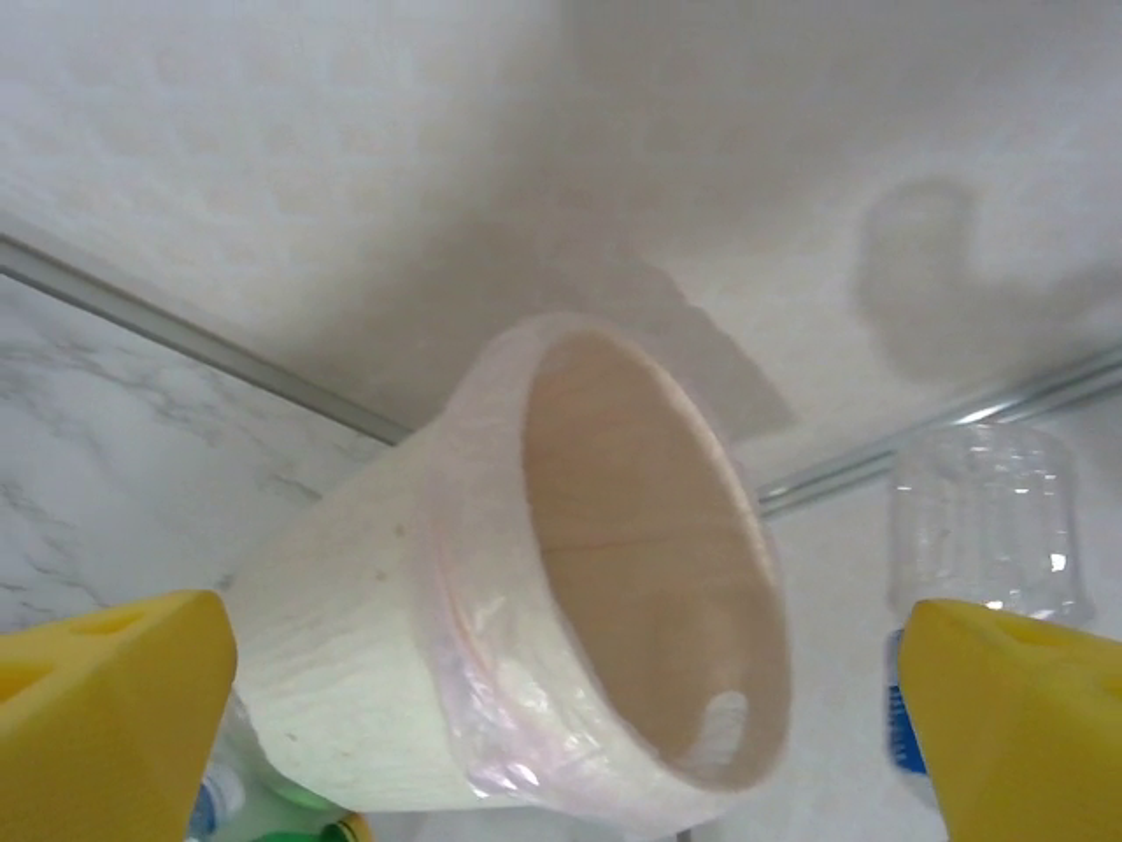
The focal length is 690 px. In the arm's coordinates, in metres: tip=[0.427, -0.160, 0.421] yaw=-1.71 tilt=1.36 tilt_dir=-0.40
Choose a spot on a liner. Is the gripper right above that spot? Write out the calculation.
Liner: at (460, 597)
Going straight down, the gripper lands: left of the picture
Error right in the picture ≈ 0.107 m
Error up in the picture ≈ 0.094 m
Picture right, in the arm's axes = (cos(yaw), sin(yaw)) = (cos(-1.71), sin(-1.71)) = (-0.139, -0.990)
Picture up, in the arm's axes = (-sin(yaw), cos(yaw)) = (0.990, -0.139)
Move = error right * picture right + error up * picture up = 0.107 * (-0.139, -0.990) + 0.094 * (0.990, -0.139) = (0.078, -0.119) m
New position = tip + move = (0.427, -0.160) + (0.078, -0.119) = (0.505, -0.279) m
Length of the move = sqrt(0.078^2 + (-0.119)^2) = 0.142 m
Lined up (within 0.02 m)? 0.142 >= 0.02, so no
